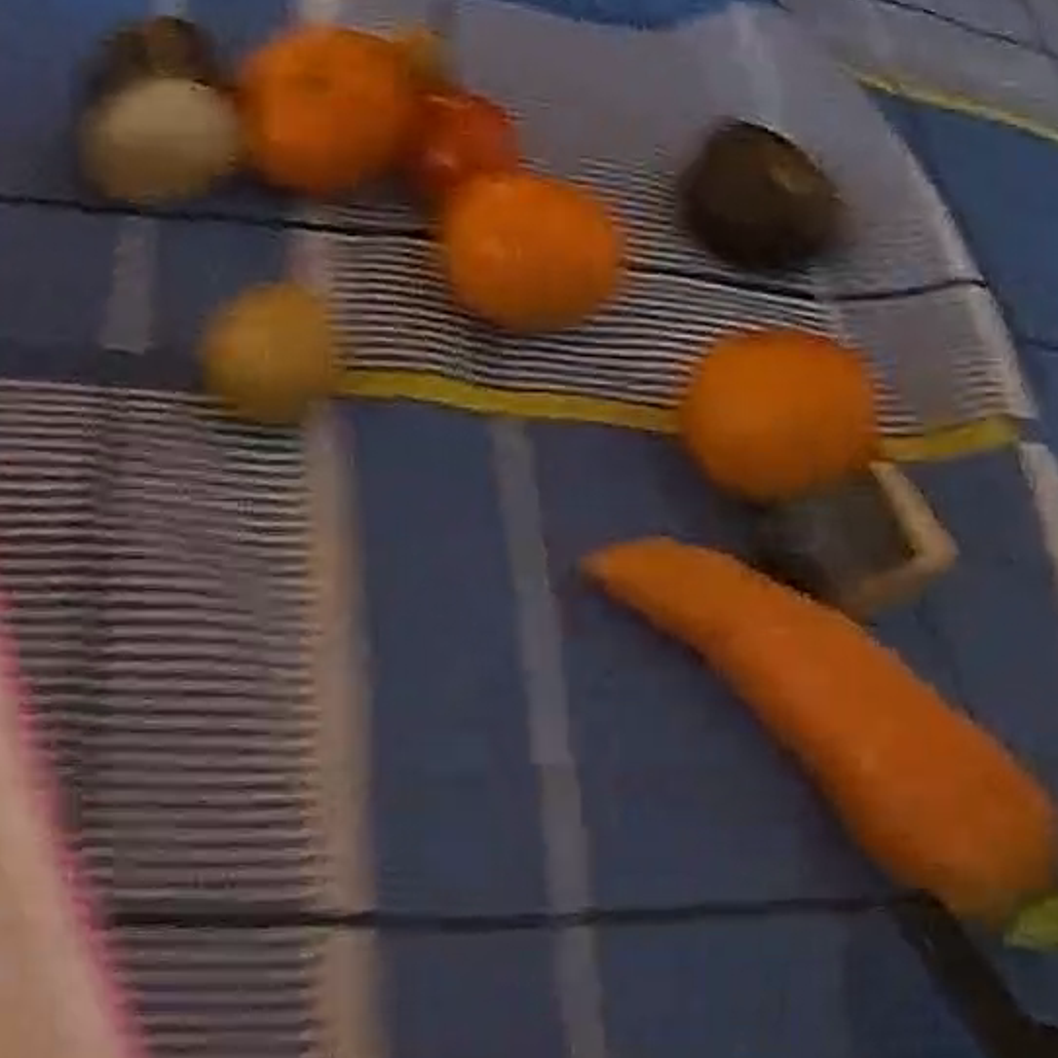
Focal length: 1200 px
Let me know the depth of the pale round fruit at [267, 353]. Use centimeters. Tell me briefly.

Close to 21.5cm.

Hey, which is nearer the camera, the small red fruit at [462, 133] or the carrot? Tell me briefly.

Going with the carrot.

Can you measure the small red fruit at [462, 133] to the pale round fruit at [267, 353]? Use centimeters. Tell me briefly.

Around 7.8cm, point to point.

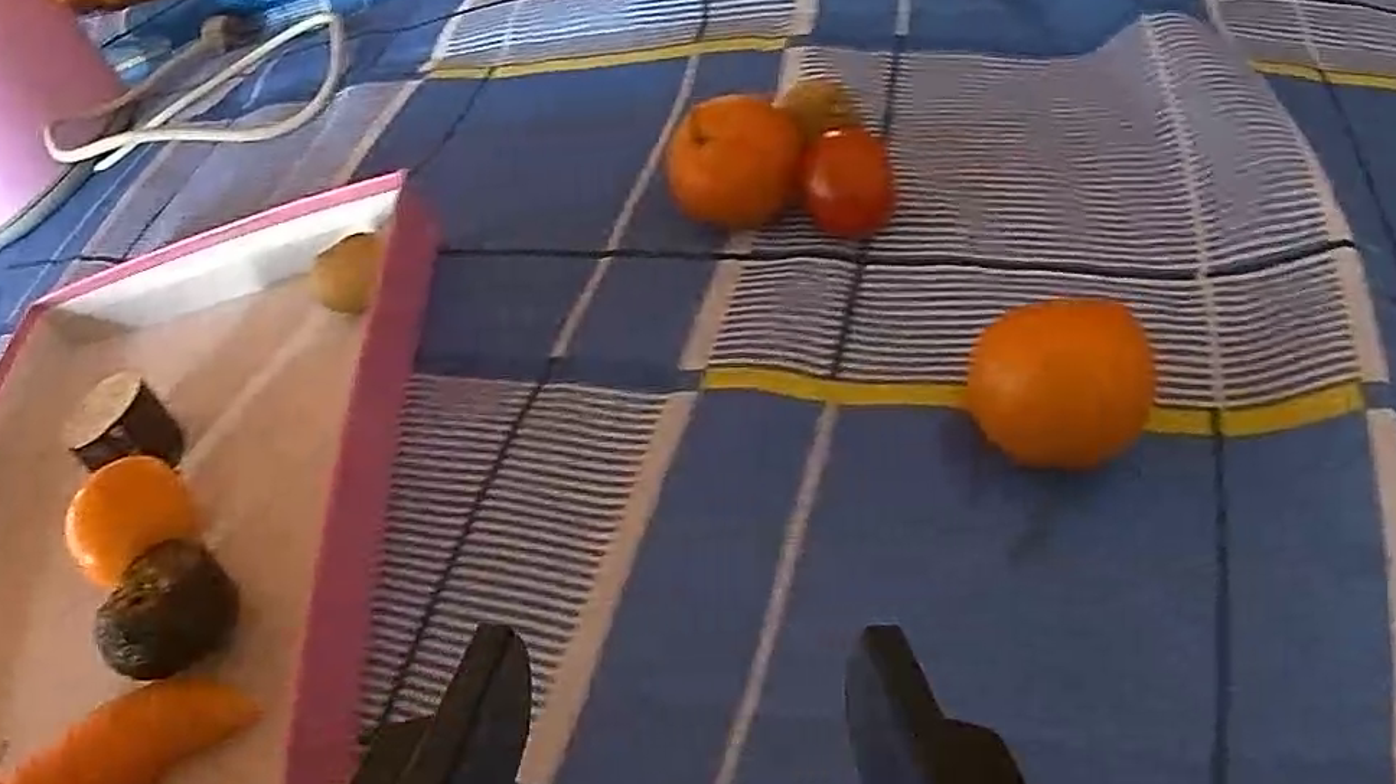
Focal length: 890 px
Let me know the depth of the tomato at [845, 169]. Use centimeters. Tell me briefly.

Close to 22.6cm.

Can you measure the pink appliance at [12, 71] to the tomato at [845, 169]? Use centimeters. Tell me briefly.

Around 48.6cm, point to point.

